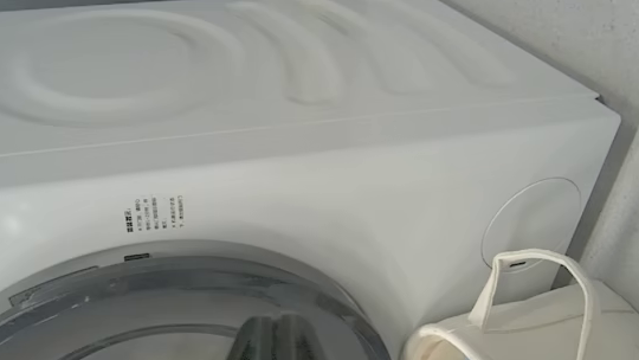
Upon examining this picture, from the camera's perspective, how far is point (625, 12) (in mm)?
480

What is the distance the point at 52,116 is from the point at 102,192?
0.099m

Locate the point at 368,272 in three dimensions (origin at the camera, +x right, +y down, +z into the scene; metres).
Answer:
(0.039, 0.077, 0.478)

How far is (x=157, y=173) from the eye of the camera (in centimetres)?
38.6

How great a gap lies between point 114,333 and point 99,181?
125mm

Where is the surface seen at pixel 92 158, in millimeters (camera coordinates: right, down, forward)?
(-156, -15, 393)

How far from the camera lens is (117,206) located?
1.270 feet

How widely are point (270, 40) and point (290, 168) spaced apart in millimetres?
198

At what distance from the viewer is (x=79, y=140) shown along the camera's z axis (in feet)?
1.339

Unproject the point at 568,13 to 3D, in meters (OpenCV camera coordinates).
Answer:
(0.211, -0.141, 0.531)

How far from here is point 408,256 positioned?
1.567 ft

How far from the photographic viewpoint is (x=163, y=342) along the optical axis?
462mm

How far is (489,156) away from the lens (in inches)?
17.50

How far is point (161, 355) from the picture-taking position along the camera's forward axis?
472 mm

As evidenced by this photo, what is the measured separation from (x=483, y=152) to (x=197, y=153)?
208 mm

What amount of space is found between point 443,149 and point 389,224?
0.069 m

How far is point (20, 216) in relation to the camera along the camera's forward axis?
14.67 inches
